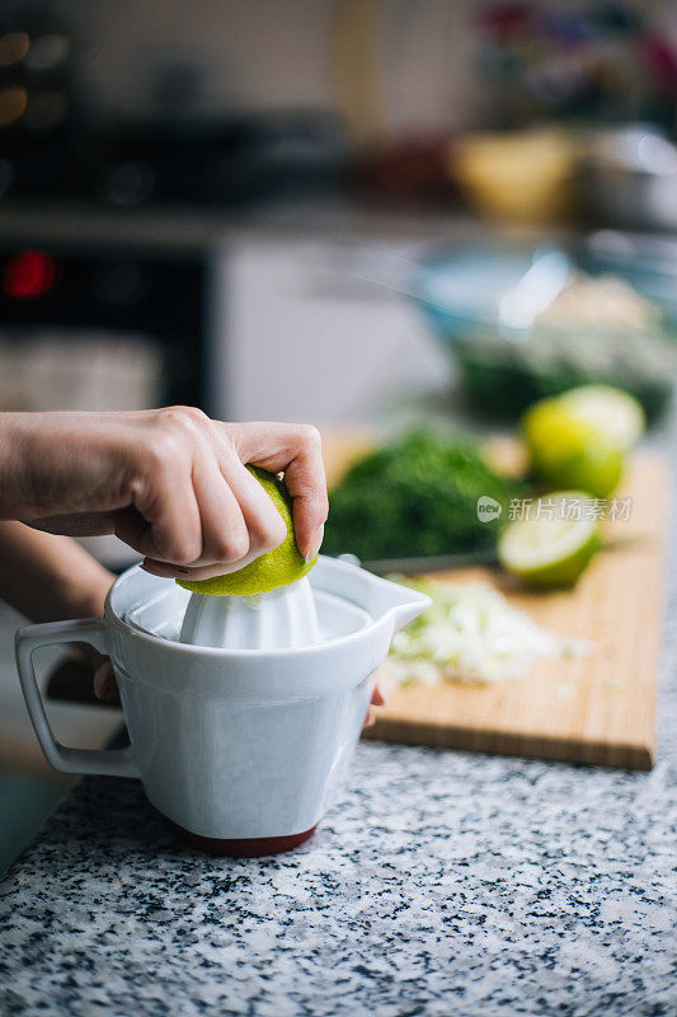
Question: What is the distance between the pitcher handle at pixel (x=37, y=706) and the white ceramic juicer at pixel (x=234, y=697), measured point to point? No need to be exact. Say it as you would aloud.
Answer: Ten centimetres.

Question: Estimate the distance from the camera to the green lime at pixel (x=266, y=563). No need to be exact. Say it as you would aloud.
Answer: Sixty-eight centimetres.

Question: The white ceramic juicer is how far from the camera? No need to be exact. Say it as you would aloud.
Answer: Sixty-six centimetres.

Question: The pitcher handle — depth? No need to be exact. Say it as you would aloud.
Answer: Seventy centimetres.

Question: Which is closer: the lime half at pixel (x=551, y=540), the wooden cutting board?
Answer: The wooden cutting board.

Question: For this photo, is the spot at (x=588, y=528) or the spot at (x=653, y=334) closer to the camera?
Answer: The spot at (x=588, y=528).

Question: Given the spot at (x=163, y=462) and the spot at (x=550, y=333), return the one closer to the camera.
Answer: The spot at (x=163, y=462).

